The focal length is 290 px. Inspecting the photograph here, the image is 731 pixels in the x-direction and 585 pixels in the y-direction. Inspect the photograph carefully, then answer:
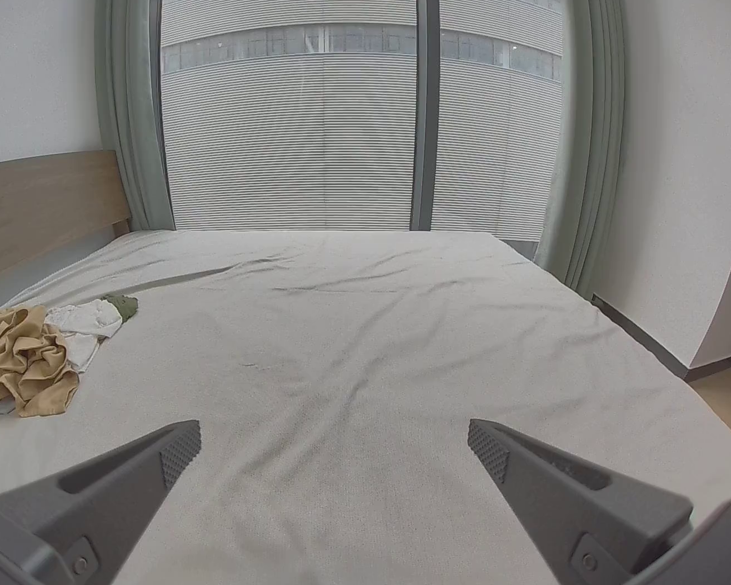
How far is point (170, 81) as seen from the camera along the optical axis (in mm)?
1094

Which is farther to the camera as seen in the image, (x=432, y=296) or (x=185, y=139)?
(x=185, y=139)

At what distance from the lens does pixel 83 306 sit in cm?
51.2

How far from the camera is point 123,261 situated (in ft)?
2.911

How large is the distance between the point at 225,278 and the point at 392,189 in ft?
3.357

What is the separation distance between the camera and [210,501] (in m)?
0.262

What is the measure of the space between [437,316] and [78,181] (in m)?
1.571

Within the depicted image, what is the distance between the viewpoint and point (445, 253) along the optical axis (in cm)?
111.1

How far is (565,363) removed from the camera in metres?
0.523

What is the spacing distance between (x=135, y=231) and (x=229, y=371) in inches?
52.75

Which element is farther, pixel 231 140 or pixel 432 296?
pixel 231 140

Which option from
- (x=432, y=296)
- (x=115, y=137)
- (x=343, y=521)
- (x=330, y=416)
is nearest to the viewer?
(x=343, y=521)

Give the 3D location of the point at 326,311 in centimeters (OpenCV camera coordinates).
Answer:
(-9.1, 4.6, 66.4)

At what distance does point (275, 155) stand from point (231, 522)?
149.3cm

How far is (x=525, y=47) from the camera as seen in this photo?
108.0 cm

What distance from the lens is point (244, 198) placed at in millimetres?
1402

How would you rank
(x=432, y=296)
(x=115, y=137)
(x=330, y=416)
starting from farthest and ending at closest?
(x=115, y=137), (x=432, y=296), (x=330, y=416)

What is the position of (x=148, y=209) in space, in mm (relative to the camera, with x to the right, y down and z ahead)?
(-1148, -436, 1230)

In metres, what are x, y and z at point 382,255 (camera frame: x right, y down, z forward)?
(0.064, -0.135, 1.047)

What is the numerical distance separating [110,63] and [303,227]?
139.5 centimetres

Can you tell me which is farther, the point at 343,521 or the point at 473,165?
the point at 473,165

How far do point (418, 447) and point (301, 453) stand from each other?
0.154 meters

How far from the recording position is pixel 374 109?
130.1cm
